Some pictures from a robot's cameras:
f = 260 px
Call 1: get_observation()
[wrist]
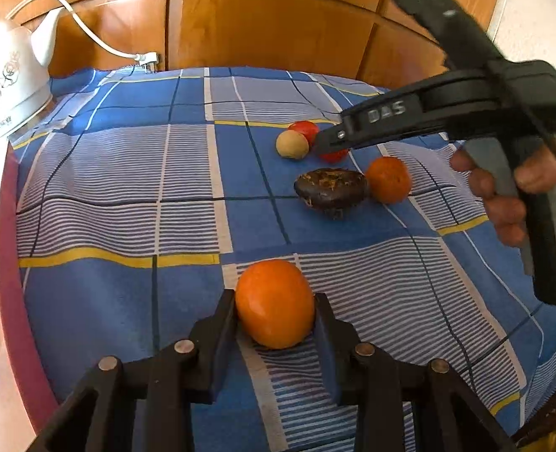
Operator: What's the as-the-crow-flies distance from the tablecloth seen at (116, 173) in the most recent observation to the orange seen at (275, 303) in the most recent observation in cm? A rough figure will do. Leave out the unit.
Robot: 15
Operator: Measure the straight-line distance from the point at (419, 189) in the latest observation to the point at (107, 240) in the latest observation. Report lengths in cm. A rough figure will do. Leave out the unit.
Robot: 26
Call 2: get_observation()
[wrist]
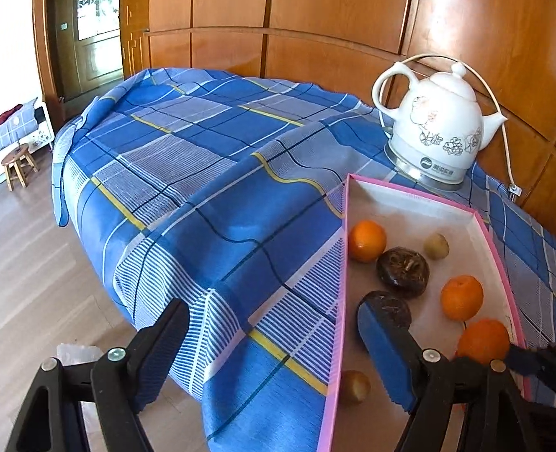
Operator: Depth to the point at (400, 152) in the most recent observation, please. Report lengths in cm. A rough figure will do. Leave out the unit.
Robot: 36
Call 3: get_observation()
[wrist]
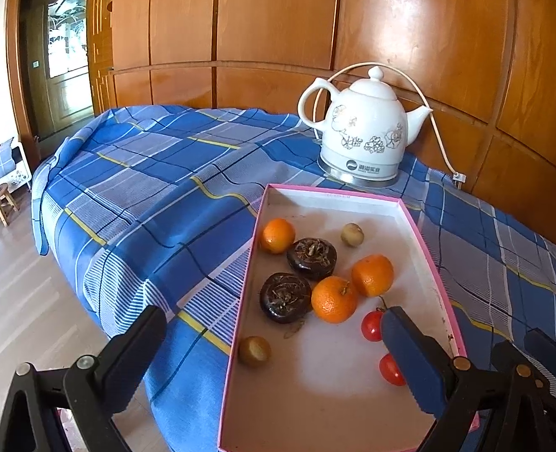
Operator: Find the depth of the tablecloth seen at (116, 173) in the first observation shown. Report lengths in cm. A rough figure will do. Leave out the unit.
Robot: 16
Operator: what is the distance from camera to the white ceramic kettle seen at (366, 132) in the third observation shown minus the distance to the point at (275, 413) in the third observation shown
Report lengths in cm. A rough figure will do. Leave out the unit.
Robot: 21
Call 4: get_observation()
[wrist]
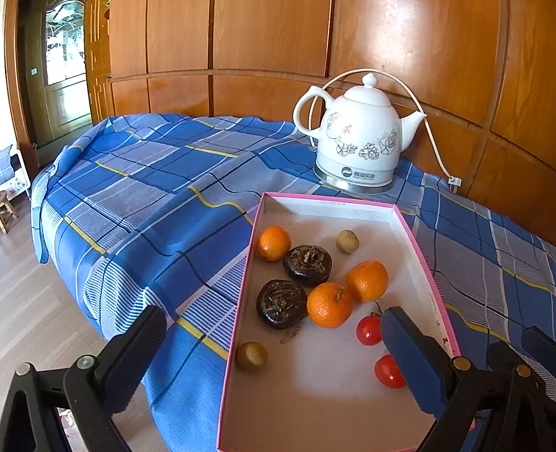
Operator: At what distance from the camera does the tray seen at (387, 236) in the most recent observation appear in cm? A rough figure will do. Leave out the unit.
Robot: 32
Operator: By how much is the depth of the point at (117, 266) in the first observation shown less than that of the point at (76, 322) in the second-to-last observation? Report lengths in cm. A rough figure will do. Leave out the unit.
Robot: 54
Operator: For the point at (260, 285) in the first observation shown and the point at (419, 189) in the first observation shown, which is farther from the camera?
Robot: point at (419, 189) in the first observation shown
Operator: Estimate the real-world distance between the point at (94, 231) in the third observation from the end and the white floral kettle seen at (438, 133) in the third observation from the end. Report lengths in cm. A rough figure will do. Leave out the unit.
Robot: 46
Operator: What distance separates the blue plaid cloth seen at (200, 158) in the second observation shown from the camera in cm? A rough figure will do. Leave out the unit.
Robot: 33
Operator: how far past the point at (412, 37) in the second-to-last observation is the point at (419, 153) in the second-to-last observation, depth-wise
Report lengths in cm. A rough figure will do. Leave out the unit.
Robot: 14
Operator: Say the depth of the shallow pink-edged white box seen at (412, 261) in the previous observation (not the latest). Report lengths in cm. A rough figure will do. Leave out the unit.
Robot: 27
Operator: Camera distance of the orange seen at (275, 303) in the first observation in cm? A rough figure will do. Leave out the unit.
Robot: 10
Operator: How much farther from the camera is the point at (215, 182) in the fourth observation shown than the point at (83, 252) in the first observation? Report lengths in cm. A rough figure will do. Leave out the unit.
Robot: 27
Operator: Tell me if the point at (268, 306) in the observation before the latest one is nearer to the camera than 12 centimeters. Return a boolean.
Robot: False
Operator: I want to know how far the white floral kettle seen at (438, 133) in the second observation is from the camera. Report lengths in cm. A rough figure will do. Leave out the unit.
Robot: 29
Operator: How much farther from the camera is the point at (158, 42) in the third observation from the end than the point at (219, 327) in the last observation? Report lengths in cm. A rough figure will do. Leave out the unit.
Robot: 64
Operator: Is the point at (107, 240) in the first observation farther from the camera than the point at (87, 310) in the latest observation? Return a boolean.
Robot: False
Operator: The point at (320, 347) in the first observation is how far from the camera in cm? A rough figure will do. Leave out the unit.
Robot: 9
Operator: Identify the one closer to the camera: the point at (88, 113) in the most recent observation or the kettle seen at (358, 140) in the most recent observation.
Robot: kettle seen at (358, 140) in the most recent observation
